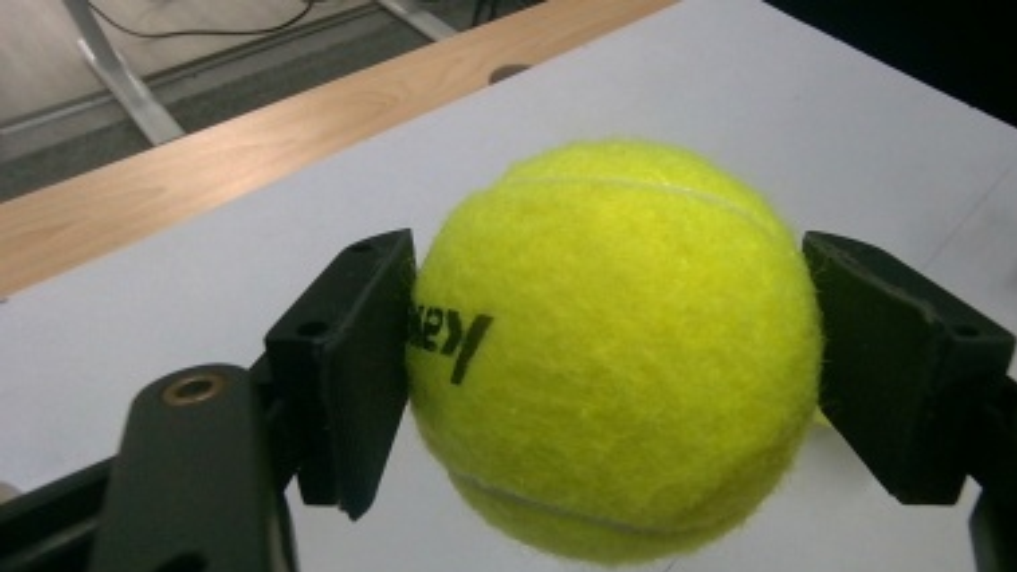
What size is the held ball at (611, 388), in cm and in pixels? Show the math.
Physical span ≈ 7.0 cm
Edges: (595, 561), (635, 141)
Apparent span = sqrt((635 - 595)^2 + (561 - 141)^2) = 422 px
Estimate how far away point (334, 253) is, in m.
0.313
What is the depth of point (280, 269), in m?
0.303
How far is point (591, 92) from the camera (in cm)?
42.7
